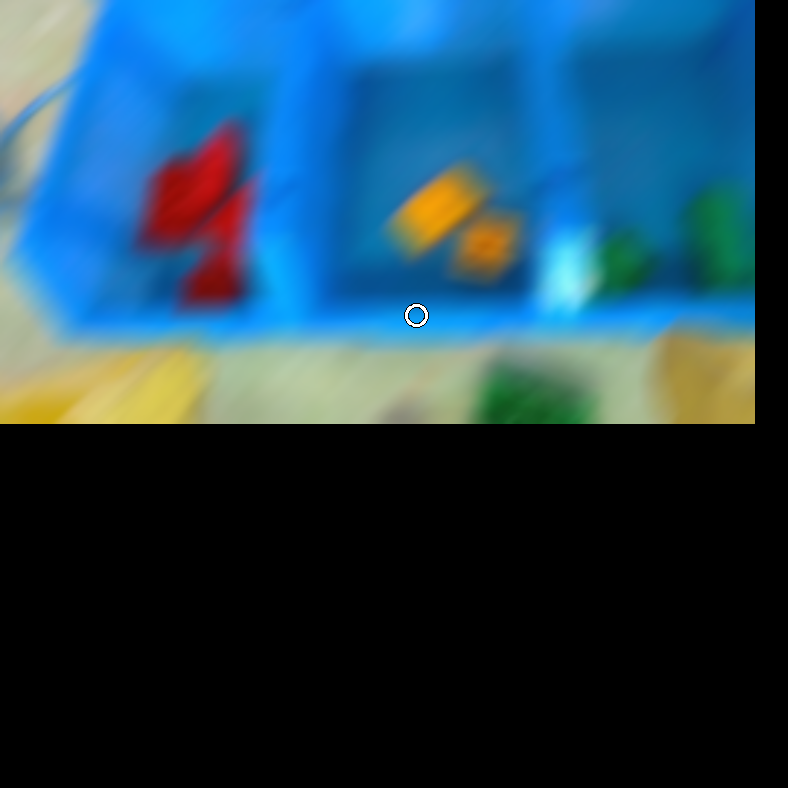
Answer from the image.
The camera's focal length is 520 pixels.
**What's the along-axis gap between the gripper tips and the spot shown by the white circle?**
6.4 inches

